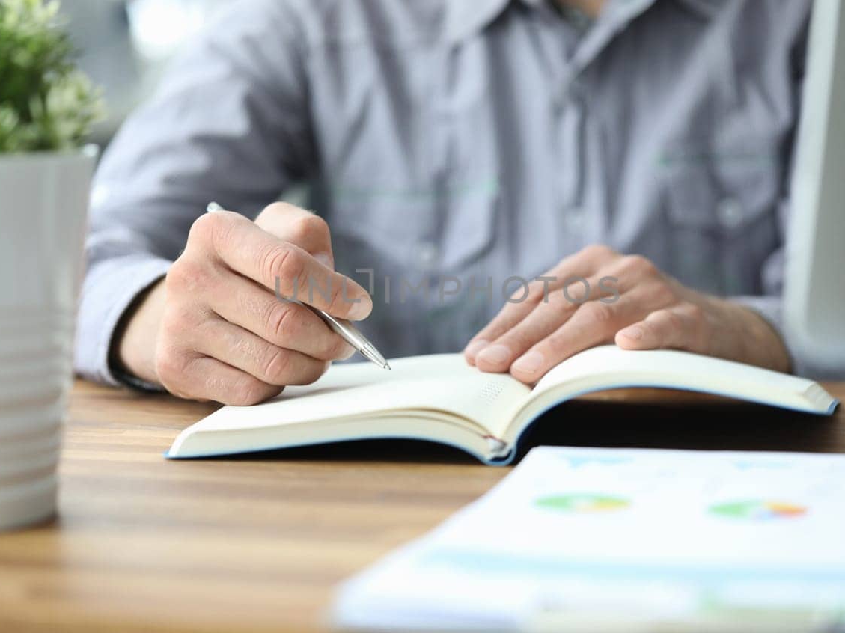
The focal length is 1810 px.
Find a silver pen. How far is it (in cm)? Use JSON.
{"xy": [340, 324], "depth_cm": 77.3}
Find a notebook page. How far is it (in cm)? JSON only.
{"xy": [382, 395], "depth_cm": 72.3}
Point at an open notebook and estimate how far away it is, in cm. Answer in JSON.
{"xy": [468, 403], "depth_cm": 71.6}
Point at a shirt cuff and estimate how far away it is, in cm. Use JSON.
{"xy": [109, 311], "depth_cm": 88.8}
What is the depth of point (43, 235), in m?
0.61
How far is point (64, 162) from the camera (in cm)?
60.9
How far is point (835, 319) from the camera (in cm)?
73.5
